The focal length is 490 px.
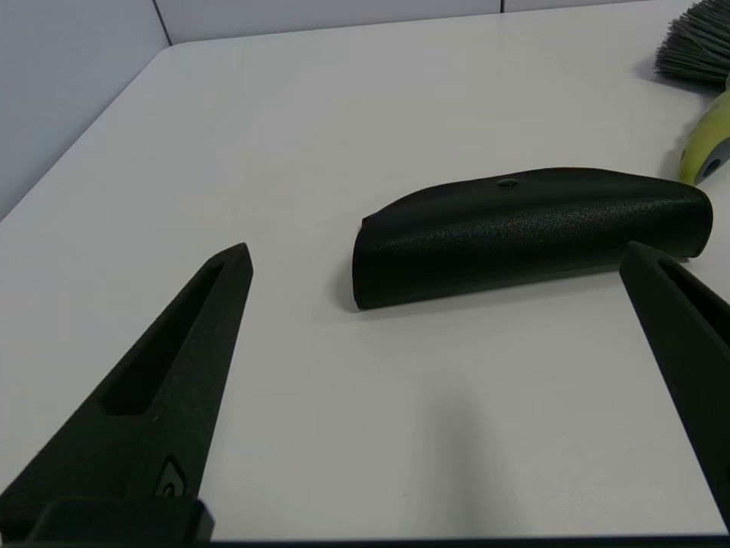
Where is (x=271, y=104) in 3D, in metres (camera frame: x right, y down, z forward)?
(-0.084, -0.155, 0.460)

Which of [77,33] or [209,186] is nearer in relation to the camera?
[209,186]

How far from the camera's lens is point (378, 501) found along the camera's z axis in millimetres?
174

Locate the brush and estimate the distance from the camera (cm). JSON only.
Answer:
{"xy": [728, 83], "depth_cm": 32.7}

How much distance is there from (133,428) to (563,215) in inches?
8.00

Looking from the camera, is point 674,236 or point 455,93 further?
point 455,93

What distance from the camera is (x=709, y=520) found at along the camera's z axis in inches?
5.91

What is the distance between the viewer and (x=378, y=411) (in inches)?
7.95

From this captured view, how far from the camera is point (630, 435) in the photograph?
0.18 metres

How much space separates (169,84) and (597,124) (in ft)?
1.40

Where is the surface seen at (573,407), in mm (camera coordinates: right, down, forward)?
(83, 53, 189)

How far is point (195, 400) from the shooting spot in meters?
0.09

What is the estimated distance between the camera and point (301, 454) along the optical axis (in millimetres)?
193

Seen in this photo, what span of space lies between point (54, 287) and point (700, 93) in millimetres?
479

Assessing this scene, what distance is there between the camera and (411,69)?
0.48 m

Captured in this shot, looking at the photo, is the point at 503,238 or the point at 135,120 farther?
the point at 135,120

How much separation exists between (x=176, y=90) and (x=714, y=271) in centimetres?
50.1

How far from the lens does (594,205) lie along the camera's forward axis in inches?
8.82
